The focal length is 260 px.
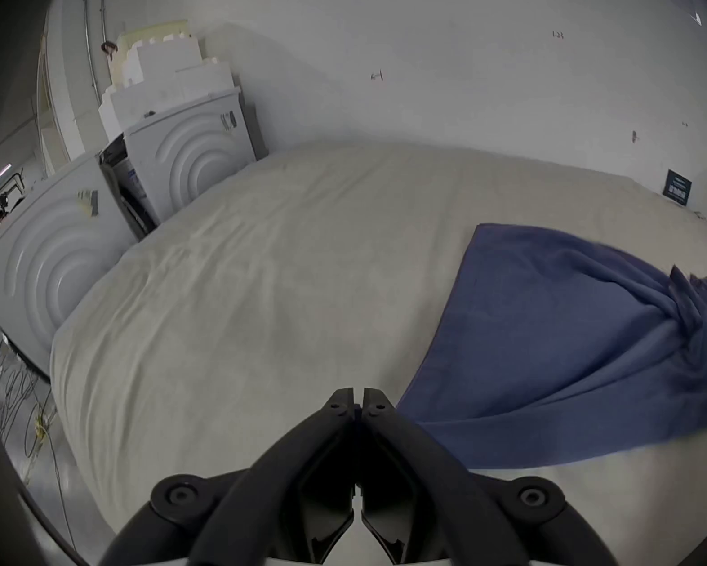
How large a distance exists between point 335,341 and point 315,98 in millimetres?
1041

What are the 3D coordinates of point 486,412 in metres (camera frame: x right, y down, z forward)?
(0.108, 0.106, 0.172)

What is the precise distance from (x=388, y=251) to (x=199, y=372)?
11.20 inches

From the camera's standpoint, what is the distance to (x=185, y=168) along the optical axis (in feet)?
2.42

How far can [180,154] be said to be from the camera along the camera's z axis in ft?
2.30

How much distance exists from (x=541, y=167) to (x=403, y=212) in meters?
0.53

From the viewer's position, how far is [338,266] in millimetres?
338

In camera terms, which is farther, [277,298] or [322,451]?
[277,298]

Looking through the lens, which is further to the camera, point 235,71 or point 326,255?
point 235,71

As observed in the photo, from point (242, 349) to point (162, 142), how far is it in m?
0.84

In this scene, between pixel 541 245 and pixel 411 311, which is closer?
pixel 411 311

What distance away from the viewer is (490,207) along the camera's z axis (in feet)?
1.32

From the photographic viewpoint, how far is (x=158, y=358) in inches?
10.47

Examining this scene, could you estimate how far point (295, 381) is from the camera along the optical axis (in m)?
0.23

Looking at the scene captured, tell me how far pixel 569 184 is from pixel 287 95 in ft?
3.65

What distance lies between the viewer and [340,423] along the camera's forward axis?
3.15 inches

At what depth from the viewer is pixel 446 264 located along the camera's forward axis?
1.016 feet

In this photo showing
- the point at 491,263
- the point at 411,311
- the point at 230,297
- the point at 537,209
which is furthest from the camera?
the point at 537,209

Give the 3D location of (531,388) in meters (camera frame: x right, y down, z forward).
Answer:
(0.152, 0.092, 0.173)

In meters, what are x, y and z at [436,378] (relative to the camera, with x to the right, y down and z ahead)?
(0.072, 0.084, 0.206)

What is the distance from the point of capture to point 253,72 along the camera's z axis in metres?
0.86

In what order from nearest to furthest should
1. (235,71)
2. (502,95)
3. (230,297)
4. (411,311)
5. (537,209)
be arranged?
(411,311), (230,297), (537,209), (502,95), (235,71)

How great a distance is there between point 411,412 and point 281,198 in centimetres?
51.1
